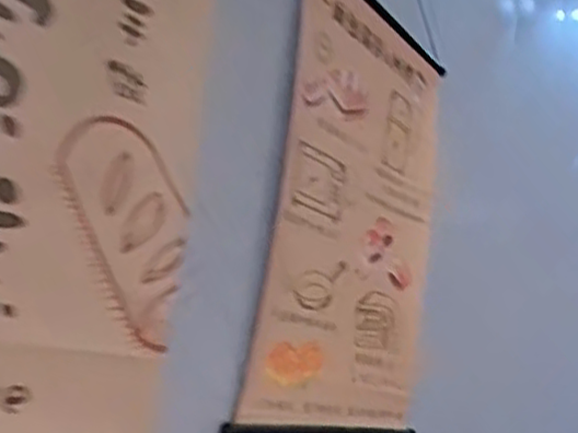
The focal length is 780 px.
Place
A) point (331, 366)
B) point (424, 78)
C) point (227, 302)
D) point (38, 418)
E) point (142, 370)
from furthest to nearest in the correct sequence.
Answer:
point (424, 78) → point (331, 366) → point (227, 302) → point (142, 370) → point (38, 418)

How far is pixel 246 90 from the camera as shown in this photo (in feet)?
2.75

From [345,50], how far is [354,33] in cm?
3.0

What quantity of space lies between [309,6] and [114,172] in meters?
0.38

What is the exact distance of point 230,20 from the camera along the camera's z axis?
818 mm

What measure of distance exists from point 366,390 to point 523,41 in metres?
1.12

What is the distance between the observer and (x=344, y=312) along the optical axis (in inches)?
40.54

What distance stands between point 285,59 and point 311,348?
0.35m

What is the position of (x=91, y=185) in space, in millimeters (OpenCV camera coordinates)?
(-168, -27, 677)

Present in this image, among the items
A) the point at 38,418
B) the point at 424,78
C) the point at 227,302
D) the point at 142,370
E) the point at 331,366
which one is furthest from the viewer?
the point at 424,78

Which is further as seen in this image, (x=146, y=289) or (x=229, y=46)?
(x=229, y=46)

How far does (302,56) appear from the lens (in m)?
0.94

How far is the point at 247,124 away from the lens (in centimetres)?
83.2

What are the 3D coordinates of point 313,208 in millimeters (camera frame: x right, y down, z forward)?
(31, -10, 963)

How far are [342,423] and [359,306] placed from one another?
158 millimetres

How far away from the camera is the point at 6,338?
1.950 ft

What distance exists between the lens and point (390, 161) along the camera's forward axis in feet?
3.71

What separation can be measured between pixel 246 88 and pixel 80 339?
32.9cm

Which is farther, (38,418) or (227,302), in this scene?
(227,302)

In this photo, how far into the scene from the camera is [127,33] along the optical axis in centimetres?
71.0

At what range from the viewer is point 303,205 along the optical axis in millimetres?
944

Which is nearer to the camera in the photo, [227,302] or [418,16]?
[227,302]

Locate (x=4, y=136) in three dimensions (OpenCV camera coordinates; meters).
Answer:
(-0.209, -0.059, 0.591)
